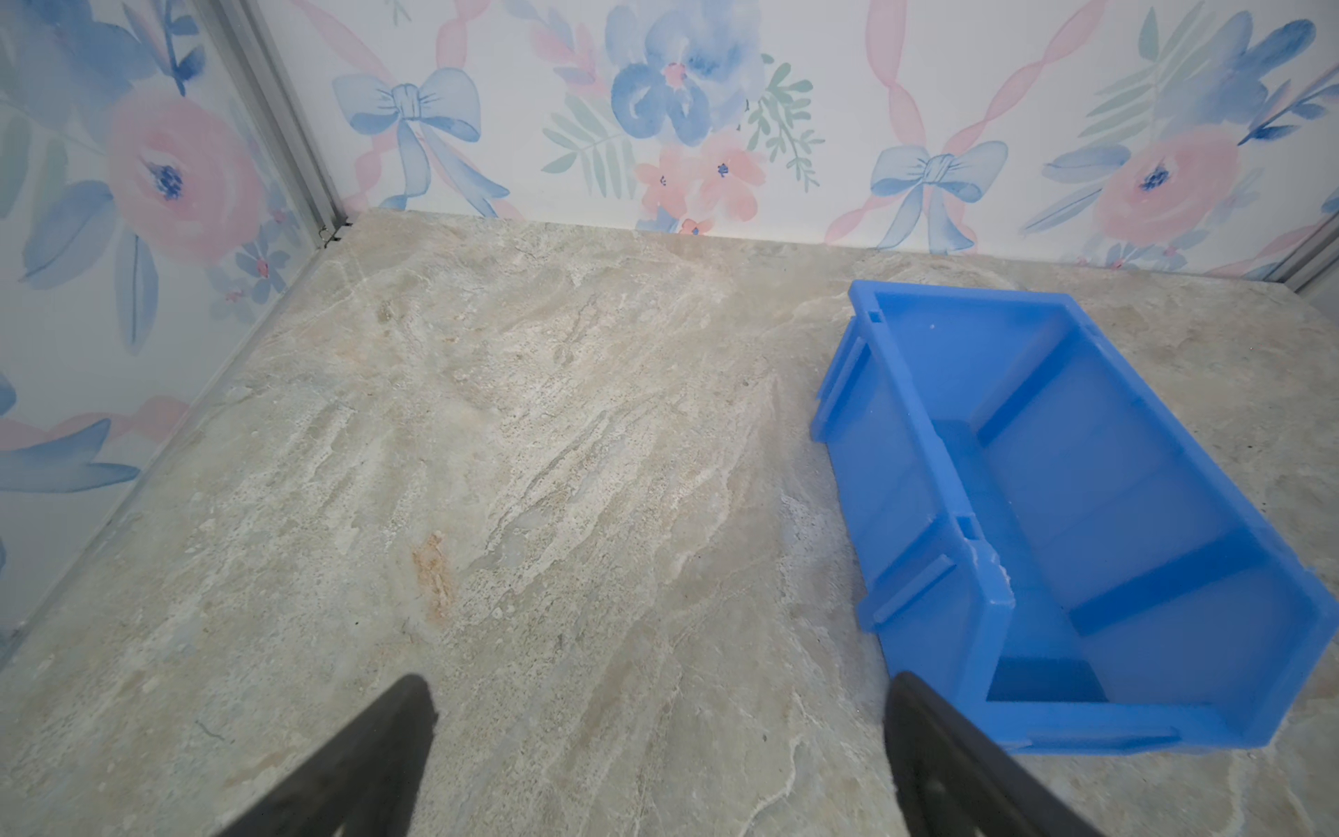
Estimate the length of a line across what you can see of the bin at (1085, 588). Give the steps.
Actual size ≈ 19.9 cm
Opposite edges: (887, 664), (1172, 415)
Size in the image = √((1172 - 887)² + (664 - 415)²) = 378 px
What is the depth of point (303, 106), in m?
0.468
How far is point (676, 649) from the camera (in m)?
0.266
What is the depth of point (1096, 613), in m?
0.273
